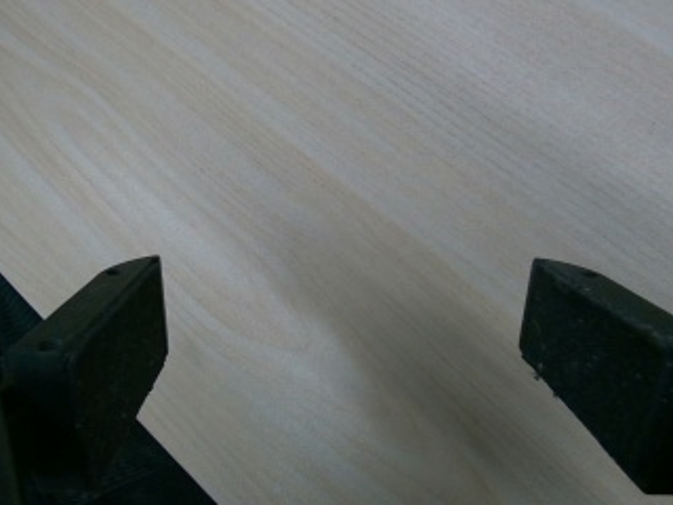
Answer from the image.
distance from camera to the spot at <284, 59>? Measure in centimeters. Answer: Around 14.9 centimeters
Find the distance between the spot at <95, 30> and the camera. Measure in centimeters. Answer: Around 16.4 centimeters
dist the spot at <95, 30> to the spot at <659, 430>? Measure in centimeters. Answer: Around 19.8 centimeters
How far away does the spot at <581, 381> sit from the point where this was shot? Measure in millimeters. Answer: Around 83 millimeters
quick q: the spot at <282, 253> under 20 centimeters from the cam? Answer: Yes
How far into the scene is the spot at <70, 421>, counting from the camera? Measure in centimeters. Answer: Around 6.2 centimeters
